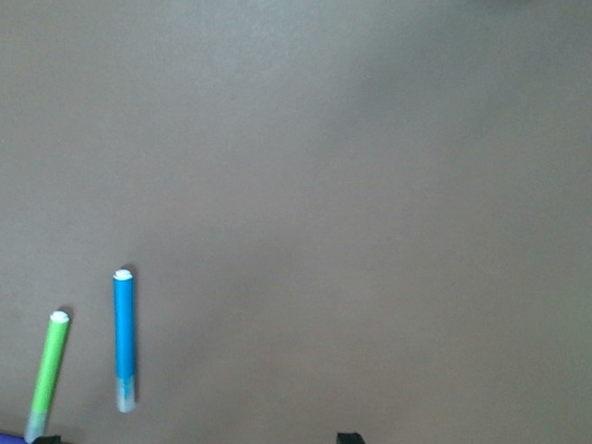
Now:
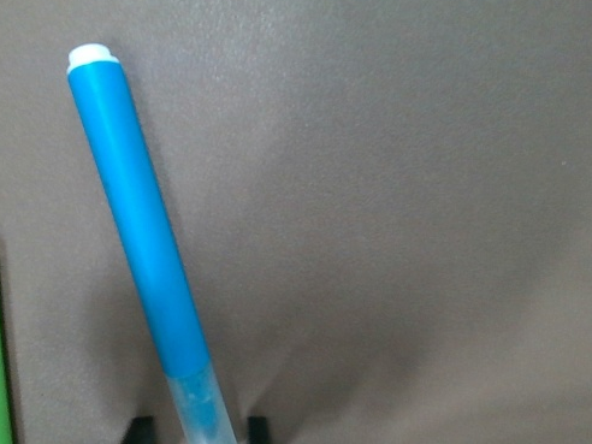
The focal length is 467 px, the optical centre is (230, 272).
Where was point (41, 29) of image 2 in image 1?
[108, 253]
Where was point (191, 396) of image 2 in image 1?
[122, 384]
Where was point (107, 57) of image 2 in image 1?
[127, 276]
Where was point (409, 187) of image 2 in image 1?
[215, 337]
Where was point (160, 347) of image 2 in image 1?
[117, 365]
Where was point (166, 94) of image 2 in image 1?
[143, 286]
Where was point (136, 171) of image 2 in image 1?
[126, 312]
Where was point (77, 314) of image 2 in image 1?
[91, 344]
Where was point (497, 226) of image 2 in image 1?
[240, 358]
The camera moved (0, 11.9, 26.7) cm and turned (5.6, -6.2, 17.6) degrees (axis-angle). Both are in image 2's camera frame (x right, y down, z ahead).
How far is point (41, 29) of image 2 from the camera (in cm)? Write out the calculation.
In image 1: (108, 253)
Lens distortion: small
With the camera's turn undone = (108, 253) rotated by (-5.6, 6.2, -17.6) degrees = (166, 327)
Parallax in y = 327 − 29 = 298 px
Pixels from centre = 327 − 272 = 55 px
Depth = (focal length × move down − pixels from centre × move ahead) ÷ parallax = (467 × 11.9 − 55 × 26.7) ÷ 298 = (5557.3 − 1468.5) ÷ 298 = 4088.8 ÷ 298 = 13.7 cm
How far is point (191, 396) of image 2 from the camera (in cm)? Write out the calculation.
In image 1: (122, 384)
Lens distortion: small
With the camera's turn undone = (122, 384) rotated by (-5.6, 6.2, -17.6) degrees = (217, 451)
Parallax in y = 451 − 396 = 55 px
Pixels from centre = 451 − 272 = 179 px
Depth = (focal length × move down − pixels from centre × move ahead) ÷ parallax = (467 × 11.9 − 179 × 26.7) ÷ 55 = (5557.3 − 4779.3) ÷ 55 = 778 ÷ 55 = 14.1 cm
